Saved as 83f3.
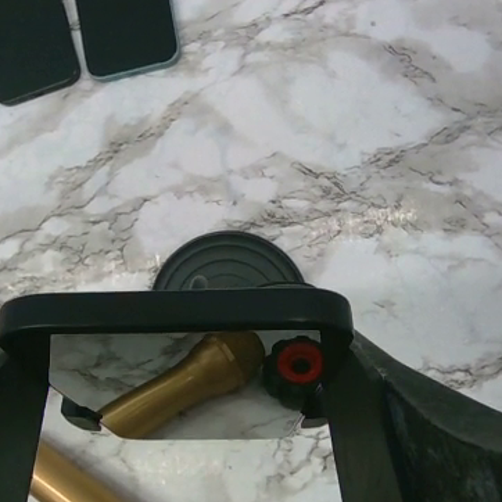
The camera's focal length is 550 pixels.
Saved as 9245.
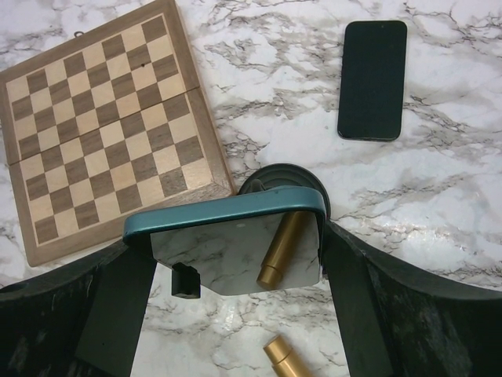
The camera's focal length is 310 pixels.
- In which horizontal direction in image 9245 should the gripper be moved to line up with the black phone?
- Right
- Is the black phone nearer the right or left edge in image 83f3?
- Left
